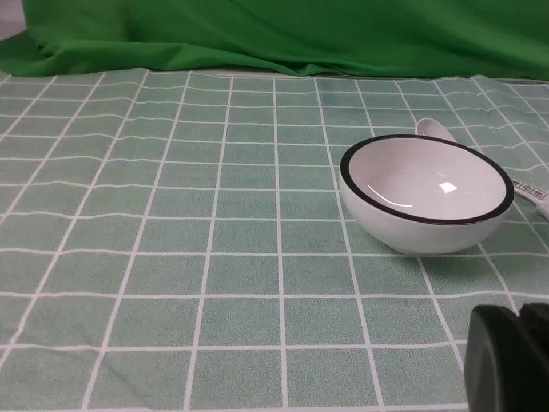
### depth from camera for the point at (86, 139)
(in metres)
Around 0.479 m.

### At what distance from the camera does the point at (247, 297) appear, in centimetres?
I'd estimate 32.1 cm.

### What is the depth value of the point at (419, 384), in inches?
Depth: 10.7 in.

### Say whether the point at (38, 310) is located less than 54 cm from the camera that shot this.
yes

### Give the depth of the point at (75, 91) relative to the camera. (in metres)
Around 0.565 m.

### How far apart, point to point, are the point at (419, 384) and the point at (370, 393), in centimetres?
About 2.8 cm apart.

